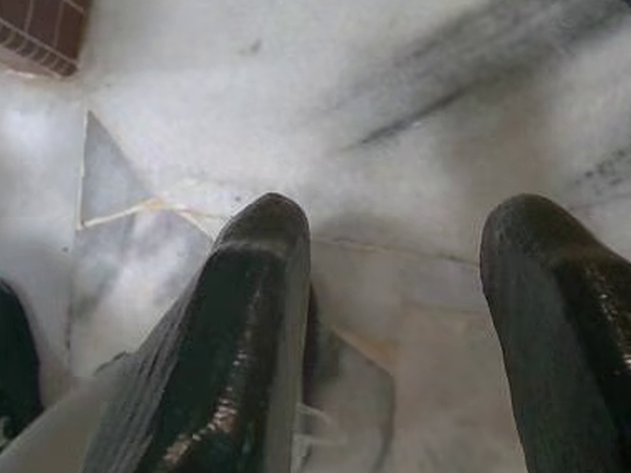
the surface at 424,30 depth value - 65 cm
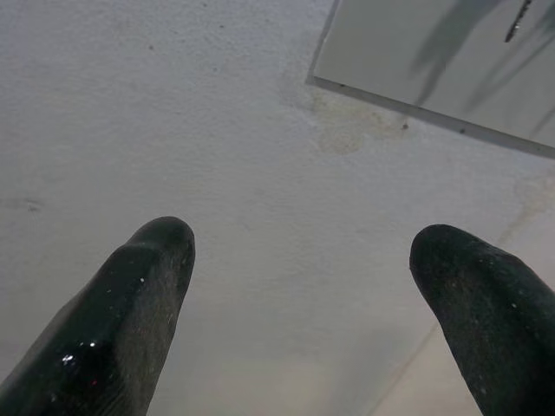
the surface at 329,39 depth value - 25 cm
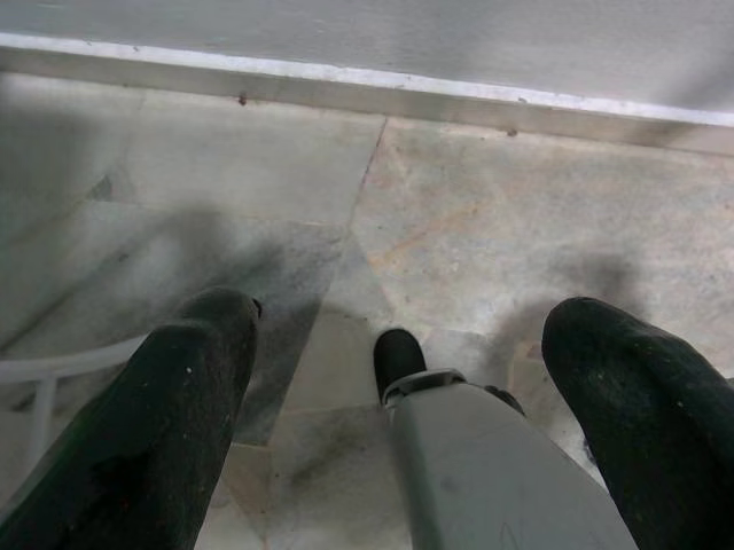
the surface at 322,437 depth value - 66 cm
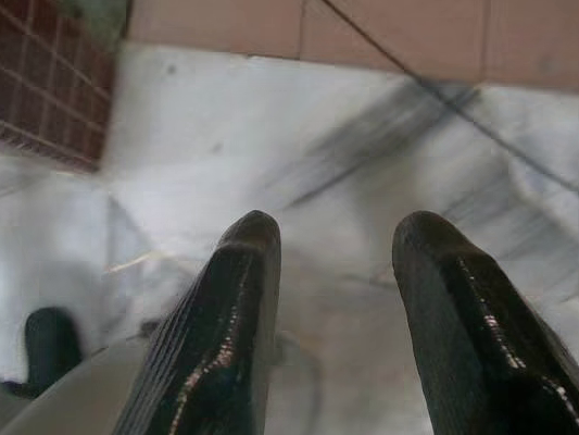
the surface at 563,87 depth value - 71 cm
